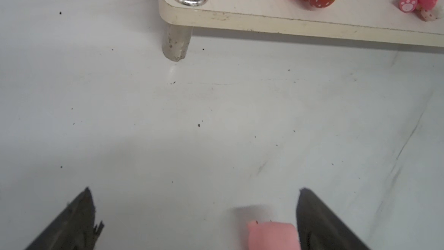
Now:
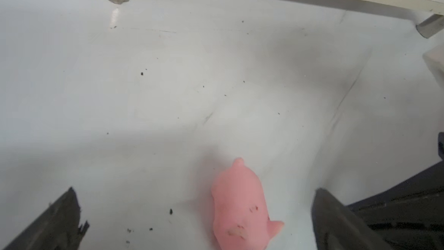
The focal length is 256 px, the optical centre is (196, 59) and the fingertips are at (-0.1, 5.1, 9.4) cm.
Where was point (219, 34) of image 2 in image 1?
[267, 84]
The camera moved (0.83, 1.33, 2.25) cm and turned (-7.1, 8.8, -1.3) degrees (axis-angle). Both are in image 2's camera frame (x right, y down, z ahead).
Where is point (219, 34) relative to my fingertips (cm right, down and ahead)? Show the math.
Same point in image 1: (267, 84)
Lens distortion: small, but non-square pixels can throw off triangulation
Depth by eye: about 23.1 cm
Right of the camera: about 2.1 cm
Down from the camera: about -2.1 cm
From the fingertips = (right, down, depth) - fingertips = (2.1, -2.1, 23.1) - (-0.1, 5.1, 9.4) = (2.2, -7.2, 13.7) cm
Between the fingers? no
